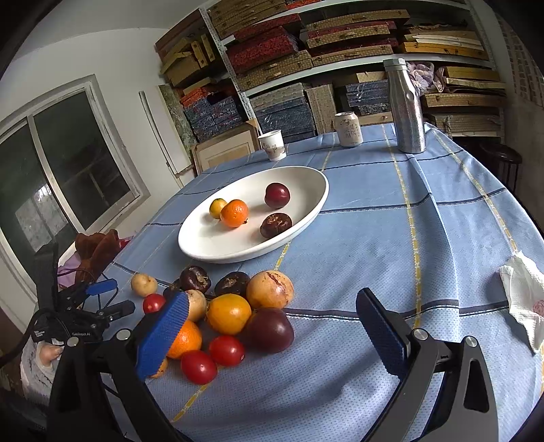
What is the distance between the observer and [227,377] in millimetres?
145

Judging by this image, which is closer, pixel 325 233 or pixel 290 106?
pixel 325 233

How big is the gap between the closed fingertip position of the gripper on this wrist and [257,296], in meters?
0.057

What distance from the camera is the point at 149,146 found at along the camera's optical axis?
1321mm

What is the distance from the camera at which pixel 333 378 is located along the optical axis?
0.122 m

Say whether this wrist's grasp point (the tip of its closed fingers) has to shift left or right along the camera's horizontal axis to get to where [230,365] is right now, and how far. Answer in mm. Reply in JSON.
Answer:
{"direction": "left", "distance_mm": 37}

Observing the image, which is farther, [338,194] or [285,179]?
[285,179]

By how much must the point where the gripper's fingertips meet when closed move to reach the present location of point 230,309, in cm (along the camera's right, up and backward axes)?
(-3.8, -2.8, -3.4)

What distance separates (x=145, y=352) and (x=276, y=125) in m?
1.541

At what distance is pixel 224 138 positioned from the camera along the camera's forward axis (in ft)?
4.750

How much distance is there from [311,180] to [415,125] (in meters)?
0.265

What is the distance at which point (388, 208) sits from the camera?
25.2 cm

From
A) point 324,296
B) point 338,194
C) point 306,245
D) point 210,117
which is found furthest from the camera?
point 210,117

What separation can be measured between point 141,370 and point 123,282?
405 mm

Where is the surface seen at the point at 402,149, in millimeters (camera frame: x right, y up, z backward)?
(286, 181, -374)

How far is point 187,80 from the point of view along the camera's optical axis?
53.08 inches

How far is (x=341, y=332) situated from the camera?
0.499 ft

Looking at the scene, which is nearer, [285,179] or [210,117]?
[285,179]

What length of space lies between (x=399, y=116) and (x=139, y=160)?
1.593m

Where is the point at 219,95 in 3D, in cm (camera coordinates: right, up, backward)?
(-47.3, 117.7, -149.4)

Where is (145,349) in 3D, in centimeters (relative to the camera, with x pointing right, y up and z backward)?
(-5.0, -4.5, -6.0)

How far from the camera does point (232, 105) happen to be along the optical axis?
1403mm

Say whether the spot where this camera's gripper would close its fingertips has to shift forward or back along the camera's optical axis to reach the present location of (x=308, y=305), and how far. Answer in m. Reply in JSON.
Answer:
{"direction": "forward", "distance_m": 0.058}

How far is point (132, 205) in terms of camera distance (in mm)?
1275

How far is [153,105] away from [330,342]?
1.875 m

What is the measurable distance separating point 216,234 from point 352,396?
308 mm

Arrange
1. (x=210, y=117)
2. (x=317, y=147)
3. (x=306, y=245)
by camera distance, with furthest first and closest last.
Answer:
(x=210, y=117) → (x=317, y=147) → (x=306, y=245)
